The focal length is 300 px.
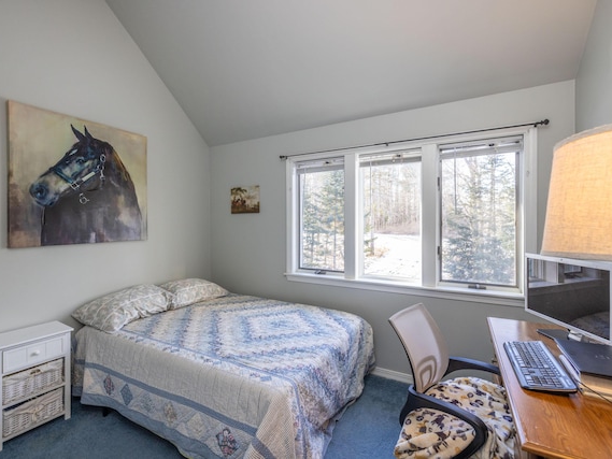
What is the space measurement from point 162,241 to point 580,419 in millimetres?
3298

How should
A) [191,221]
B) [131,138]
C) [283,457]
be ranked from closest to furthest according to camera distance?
[283,457] < [131,138] < [191,221]

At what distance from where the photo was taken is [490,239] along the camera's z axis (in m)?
2.44

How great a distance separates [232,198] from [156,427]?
7.86 feet

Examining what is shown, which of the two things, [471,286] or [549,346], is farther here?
[471,286]

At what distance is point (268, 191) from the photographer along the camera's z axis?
337 centimetres

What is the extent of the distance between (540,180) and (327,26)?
6.30 ft

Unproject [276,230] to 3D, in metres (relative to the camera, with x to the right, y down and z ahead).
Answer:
(-0.33, 0.01, 3.33)

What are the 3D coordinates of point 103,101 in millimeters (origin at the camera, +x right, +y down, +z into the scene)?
(-1831, -1155, 2622)

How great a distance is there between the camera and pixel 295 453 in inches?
55.4

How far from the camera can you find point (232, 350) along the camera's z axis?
1.90m

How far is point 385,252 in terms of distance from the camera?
2880mm

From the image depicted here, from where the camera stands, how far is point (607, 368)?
1.07 m

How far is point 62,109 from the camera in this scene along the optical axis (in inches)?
91.9

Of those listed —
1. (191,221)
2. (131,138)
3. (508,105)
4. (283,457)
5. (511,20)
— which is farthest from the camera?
(191,221)

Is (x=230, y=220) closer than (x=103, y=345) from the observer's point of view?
No

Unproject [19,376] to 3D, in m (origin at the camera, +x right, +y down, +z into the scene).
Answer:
(-1.86, 0.95, 1.86)

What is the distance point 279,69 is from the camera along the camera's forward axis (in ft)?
8.72

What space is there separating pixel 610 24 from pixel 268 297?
327cm

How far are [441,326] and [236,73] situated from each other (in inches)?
115

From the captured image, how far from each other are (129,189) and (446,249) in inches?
116

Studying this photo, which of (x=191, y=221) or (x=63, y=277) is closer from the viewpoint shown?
(x=63, y=277)

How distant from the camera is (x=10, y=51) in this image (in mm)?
2038
